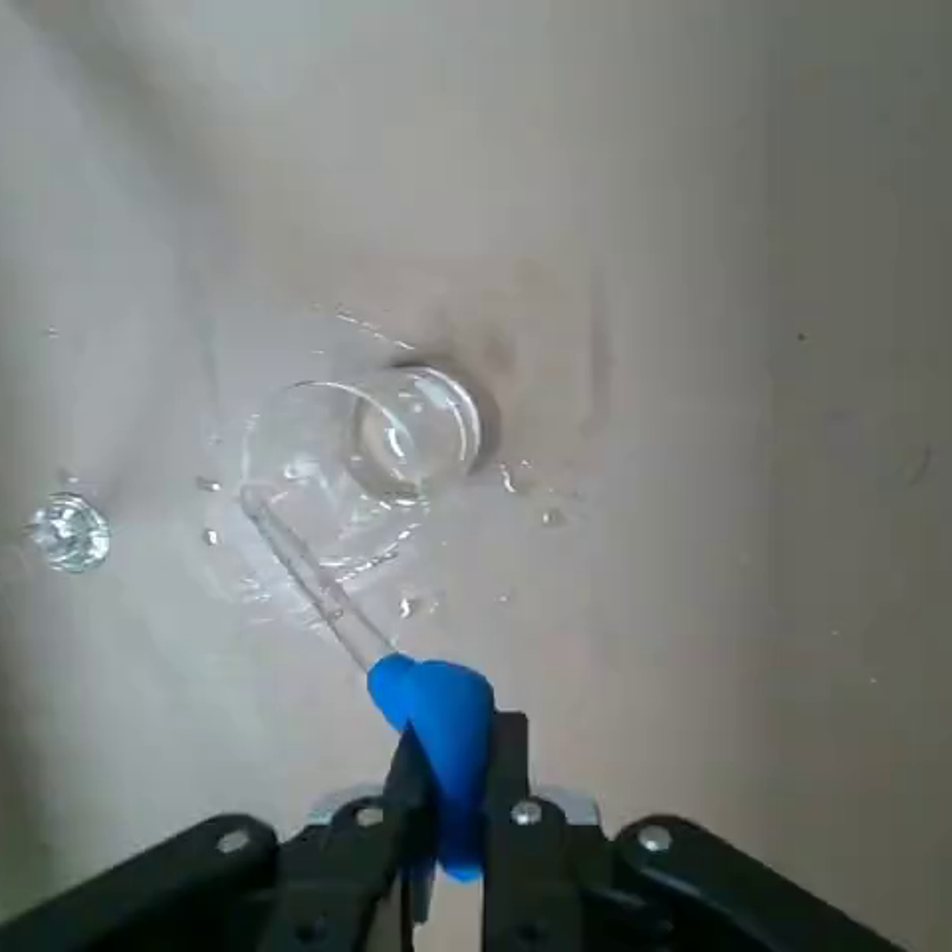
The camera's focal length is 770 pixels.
fingertip-to-pipette at x=322, y=592 lateral offset	Left: 12.2 centimeters
